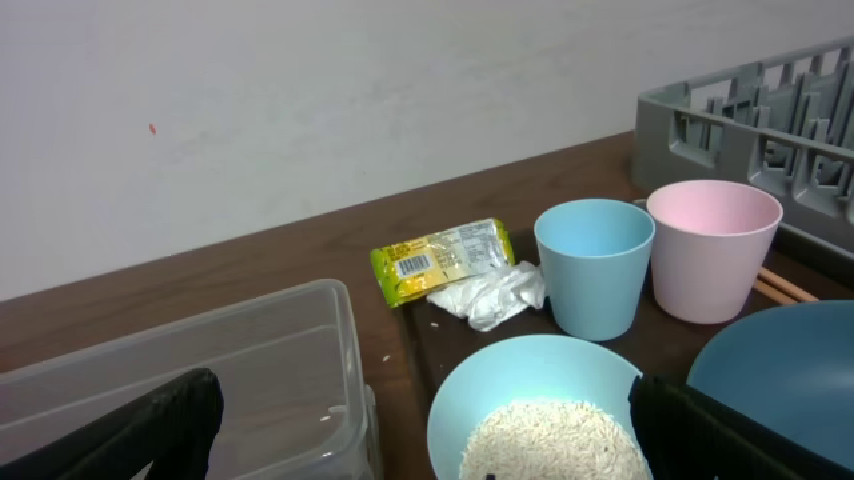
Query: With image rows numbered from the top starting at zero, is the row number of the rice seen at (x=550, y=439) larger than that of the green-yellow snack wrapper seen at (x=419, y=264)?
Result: yes
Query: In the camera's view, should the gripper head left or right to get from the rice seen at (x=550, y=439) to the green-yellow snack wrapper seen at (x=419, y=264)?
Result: left
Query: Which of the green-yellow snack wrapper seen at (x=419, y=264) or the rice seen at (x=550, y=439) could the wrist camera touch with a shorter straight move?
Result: the rice
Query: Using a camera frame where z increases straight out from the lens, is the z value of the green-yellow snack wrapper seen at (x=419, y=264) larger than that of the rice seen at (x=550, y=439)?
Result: yes
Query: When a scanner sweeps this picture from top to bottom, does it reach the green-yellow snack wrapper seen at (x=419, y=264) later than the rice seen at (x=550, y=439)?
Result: no
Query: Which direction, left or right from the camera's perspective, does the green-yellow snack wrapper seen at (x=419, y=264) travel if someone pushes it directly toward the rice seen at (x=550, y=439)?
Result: right
